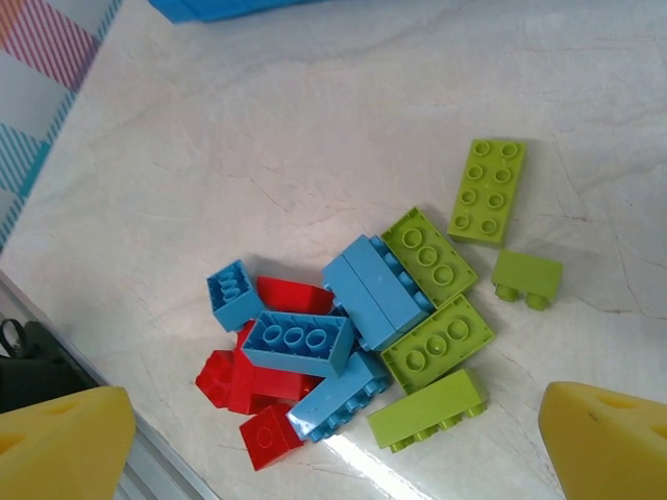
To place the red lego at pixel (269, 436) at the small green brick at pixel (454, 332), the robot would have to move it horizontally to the right in the image.
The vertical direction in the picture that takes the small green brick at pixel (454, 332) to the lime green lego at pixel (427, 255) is up.
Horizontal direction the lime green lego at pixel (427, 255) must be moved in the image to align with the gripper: left.
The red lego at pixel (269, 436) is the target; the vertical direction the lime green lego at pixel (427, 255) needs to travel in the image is down.
